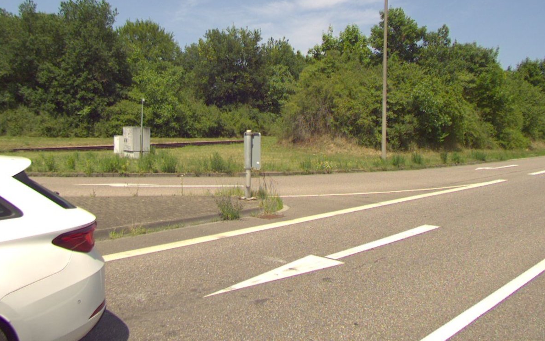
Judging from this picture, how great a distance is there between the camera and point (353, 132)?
28.2 meters

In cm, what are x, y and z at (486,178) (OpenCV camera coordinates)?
(703, 23, 1621)

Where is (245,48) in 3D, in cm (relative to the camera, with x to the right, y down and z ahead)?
(-345, -1497, 5724)

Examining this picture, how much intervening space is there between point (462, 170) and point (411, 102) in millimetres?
9934

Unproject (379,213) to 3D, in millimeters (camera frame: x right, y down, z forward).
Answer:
(1980, 759, 8942)

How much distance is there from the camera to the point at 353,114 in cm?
2798

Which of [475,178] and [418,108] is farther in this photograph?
[418,108]

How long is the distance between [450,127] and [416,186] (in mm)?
20179

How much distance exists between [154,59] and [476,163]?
120 feet

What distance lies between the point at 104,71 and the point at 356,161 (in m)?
28.9

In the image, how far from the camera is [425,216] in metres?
8.73

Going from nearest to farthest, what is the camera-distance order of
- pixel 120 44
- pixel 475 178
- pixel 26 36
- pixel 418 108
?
pixel 475 178
pixel 418 108
pixel 26 36
pixel 120 44

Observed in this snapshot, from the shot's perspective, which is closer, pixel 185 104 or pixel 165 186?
pixel 165 186

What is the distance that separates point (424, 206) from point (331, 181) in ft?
16.5

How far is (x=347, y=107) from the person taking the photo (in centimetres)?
2797

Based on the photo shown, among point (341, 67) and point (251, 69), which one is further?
point (251, 69)

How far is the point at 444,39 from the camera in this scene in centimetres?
3337

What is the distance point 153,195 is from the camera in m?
9.91

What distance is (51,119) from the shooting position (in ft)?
126

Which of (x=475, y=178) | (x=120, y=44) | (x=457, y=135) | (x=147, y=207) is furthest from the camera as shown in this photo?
(x=120, y=44)

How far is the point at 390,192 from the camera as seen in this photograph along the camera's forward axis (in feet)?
40.0

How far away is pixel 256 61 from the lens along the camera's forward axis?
5703 centimetres

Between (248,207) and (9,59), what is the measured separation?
39.9 metres
